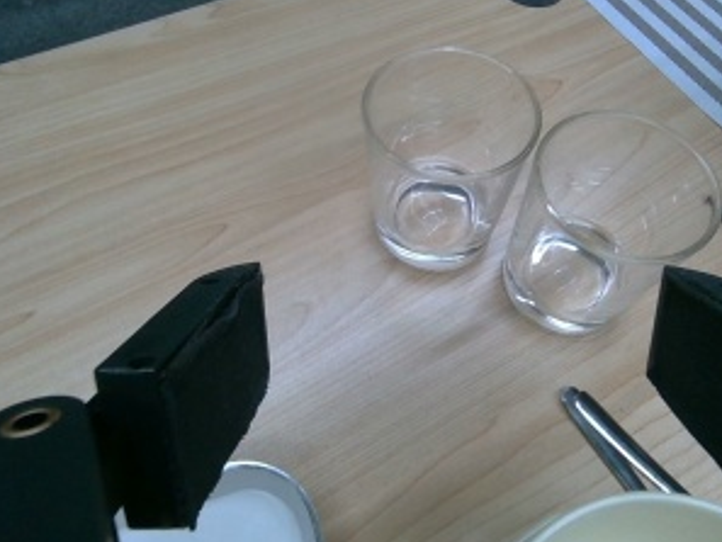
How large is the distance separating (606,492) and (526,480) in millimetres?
36

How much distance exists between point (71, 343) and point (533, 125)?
232 millimetres

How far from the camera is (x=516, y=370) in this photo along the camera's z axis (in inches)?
9.71

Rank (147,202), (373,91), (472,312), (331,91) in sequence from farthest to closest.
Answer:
(331,91), (147,202), (472,312), (373,91)

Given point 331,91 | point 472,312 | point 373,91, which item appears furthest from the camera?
point 331,91

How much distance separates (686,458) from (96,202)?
32.2 cm

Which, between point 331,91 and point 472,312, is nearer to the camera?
point 472,312

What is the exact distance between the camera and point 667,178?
0.212 meters

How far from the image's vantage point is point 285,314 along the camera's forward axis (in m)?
0.264

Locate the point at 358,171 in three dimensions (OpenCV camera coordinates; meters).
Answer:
(-0.001, -0.057, 0.304)

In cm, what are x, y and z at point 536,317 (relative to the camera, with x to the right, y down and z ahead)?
(8.5, 2.2, 24.9)

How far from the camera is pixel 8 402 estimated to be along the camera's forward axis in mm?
249

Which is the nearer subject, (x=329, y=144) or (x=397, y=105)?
(x=397, y=105)

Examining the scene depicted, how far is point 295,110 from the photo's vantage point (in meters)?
0.326

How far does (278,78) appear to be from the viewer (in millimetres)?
338

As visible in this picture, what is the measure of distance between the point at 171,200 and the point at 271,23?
151 mm

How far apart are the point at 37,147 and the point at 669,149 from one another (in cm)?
33.0

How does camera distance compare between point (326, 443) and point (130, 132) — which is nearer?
point (326, 443)

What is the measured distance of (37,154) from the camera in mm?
313

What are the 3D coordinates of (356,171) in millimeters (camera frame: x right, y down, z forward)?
(-2, -57, 304)

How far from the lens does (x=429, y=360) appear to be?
9.86 inches

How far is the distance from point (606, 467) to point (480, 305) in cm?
9.3

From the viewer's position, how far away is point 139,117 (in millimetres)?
325
